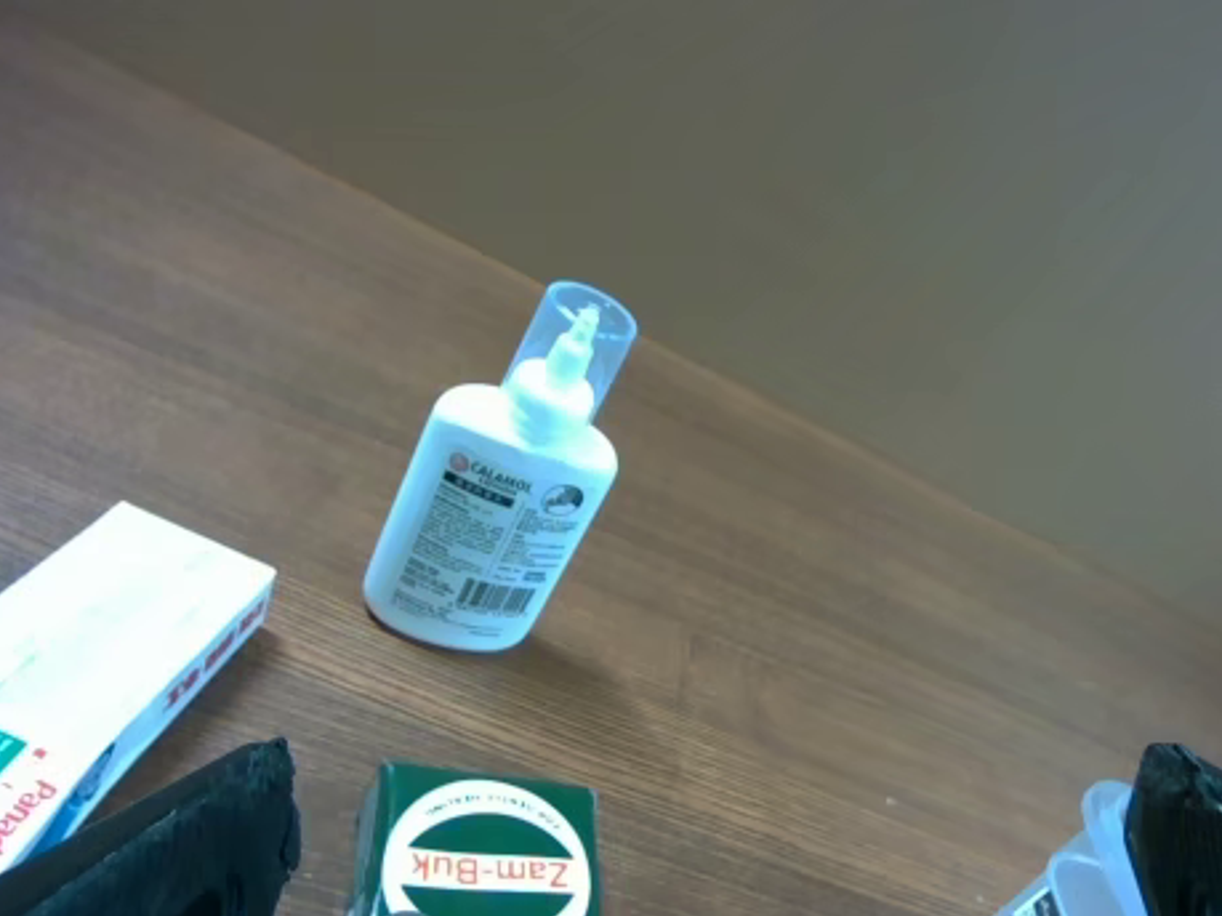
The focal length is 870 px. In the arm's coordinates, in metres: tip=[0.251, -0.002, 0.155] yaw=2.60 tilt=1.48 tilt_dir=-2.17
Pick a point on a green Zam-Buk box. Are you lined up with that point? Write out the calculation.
Green Zam-Buk box: at (477, 842)
Going straight down, the gripper lands: below the picture
Error right in the picture ≈ 0.006 m
Error up in the picture ≈ 0.084 m
Picture right, in the arm's axes = (cos(yaw), sin(yaw)) = (cos(2.60), sin(2.60)) = (-0.857, 0.516)
Picture up, in the arm's axes = (-sin(yaw), cos(yaw)) = (-0.516, -0.857)
Move = error right * picture right + error up * picture up = 0.006 * (-0.857, 0.516) + 0.084 * (-0.516, -0.857) = (-0.048, -0.069) m
Target = tip + move = (0.251, -0.002) + (-0.048, -0.069) = (0.203, -0.071) m
Length of the move = sqrt((-0.048)^2 + (-0.069)^2) = 0.084 m
Lined up (within 0.02 m)? 0.084 >= 0.02, so no
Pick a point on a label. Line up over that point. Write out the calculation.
Label: at (499, 531)
Going straight down, the gripper lands: below the picture
Error right in the picture ≈ -0.021 m
Error up in the picture ≈ 0.168 m
Picture right, in the arm's axes = (cos(yaw), sin(yaw)) = (cos(2.60), sin(2.60)) = (-0.857, 0.516)
Picture up, in the arm's axes = (-sin(yaw), cos(yaw)) = (-0.516, -0.857)
Move = error right * picture right + error up * picture up = -0.021 * (-0.857, 0.516) + 0.168 * (-0.516, -0.857) = (-0.069, -0.155) m
Target = tip + move = (0.251, -0.002) + (-0.069, -0.155) = (0.182, -0.157) m
Length of the move = sqrt((-0.069)^2 + (-0.155)^2) = 0.170 m
Lined up before moving (within 0.02 m)? 0.170 >= 0.02, so no
